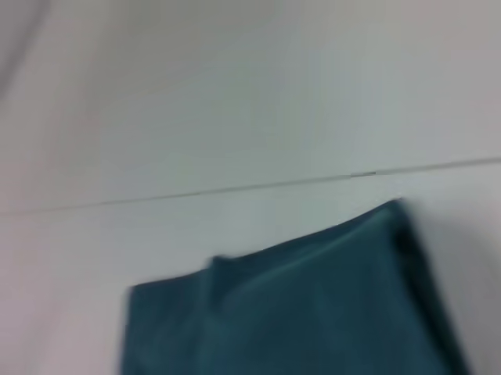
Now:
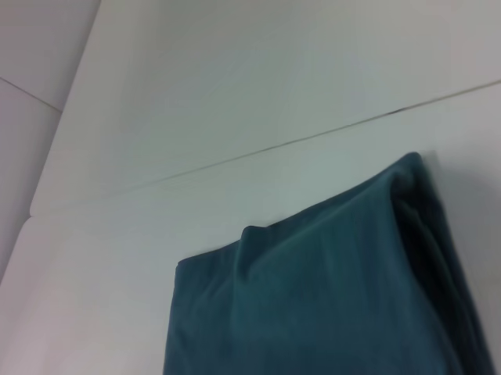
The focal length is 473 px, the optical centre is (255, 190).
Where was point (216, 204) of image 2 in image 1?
[181, 227]
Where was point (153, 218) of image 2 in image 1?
[107, 234]
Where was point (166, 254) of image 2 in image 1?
[118, 276]
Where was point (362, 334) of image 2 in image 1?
out of view
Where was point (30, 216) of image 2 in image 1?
out of view
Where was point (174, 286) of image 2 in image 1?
[125, 313]
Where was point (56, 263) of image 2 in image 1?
out of view
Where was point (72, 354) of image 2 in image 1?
out of view
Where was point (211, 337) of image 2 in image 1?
out of view
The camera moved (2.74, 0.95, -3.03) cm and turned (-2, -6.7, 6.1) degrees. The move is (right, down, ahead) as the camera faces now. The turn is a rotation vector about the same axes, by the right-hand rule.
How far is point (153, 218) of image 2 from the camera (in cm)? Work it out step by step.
Same point in image 1: (107, 234)
Lens distortion: small
Corrected for the turn = (107, 234) rotated by (2, 6.7, -6.1) degrees = (171, 228)
Disparity in x = 171 - 153 = 18 px
Pixels from centre = 171 - 255 = -84 px
Depth = (focal length * move right - pixels from centre * move ahead) / disparity = (473 * 2.74 - (-84) * (-3.03)) / 18 = (1296.02 - 254.52) / 18 = 1041.5 / 18 = 57.9 cm
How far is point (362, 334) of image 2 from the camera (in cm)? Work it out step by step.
Same point in image 1: out of view, so can't triangulate
Depth ~ 33.1 cm
